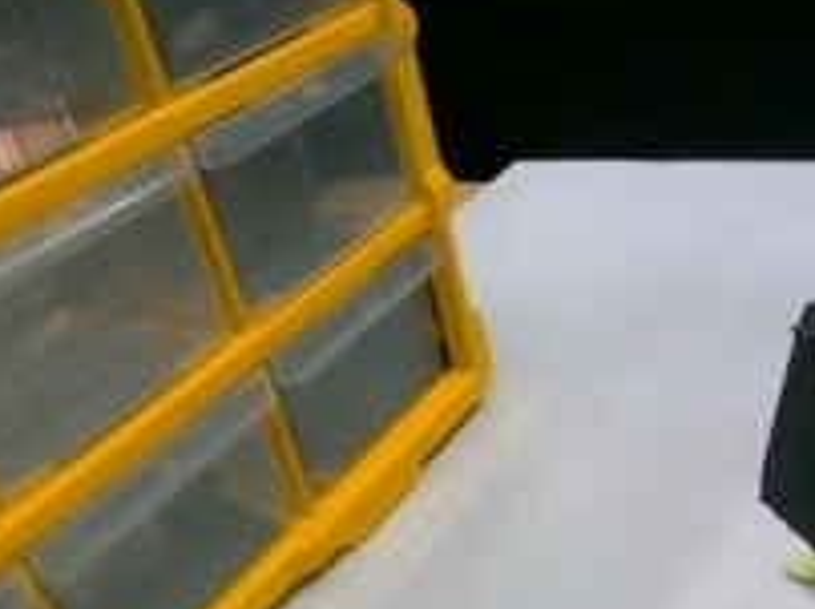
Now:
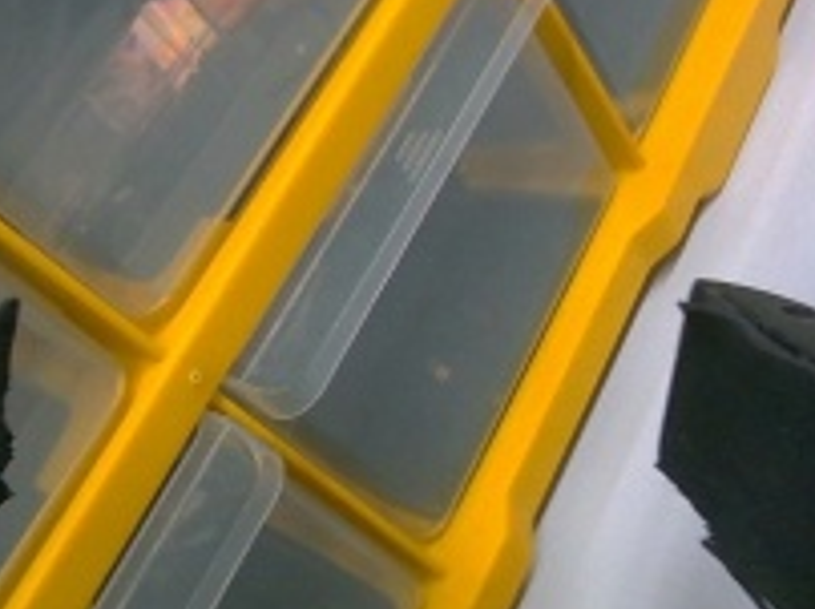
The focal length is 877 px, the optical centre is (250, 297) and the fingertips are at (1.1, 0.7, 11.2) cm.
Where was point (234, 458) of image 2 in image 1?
[12, 595]
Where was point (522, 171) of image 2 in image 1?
[250, 494]
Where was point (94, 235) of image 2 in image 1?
out of view
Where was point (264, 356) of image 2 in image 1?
[49, 544]
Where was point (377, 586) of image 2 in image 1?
out of view
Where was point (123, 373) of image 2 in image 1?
out of view
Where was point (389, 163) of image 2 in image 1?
[153, 468]
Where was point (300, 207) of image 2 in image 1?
[96, 474]
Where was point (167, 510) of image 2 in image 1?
out of view
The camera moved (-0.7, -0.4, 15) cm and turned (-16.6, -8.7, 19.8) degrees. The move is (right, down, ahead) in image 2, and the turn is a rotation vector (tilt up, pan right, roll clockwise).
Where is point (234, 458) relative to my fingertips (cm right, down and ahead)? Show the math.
Match in image 1: (12, 595)
Lens distortion: small
With the camera's turn undone = (12, 595) rotated by (16.6, 8.7, -19.8) degrees = (222, 366)
Disparity in y = 366 - 458 = -92 px
Pixels from centre = 366 - 297 = 69 px
Depth = (focal length × move down - pixels from centre × move ahead) / disparity = (877 × (-0.4) - 69 × 15) / (-92) = (-350.8 - 1035) / (-92) = -1385.8 / (-92) = 15.1 cm
Right of the camera = (x - centre x) × depth / focal length = (234 - 250) × 15.1 / 877 = -0.3 cm
Down from the camera = (y - centre y) × depth / focal length = (458 - 297) × 15.1 / 877 = 2.8 cm
From the fingertips = (right, down, depth) - fingertips = (-0.3, 2.8, 15.1) - (1.1, 0.7, 11.2) = (-1.4, 2.1, 3.9) cm
Between the fingers? no
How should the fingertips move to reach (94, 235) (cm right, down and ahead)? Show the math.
Match in image 1: out of view, so can't triangulate
Estimated depth ≈ 14.5 cm
Right of the camera = (x - centre x) × depth / focal length = (94 - 250) × 14.5 / 877 = -2.6 cm
Down from the camera = (y - centre y) × depth / focal length = (235 - 297) × 14.5 / 877 = -1.0 cm
From the fingertips = (right, down, depth) - fingertips = (-2.6, -1.0, 14.5) - (1.1, 0.7, 11.2) = (-3.7, -1.7, 3.3) cm
Between the fingers? no
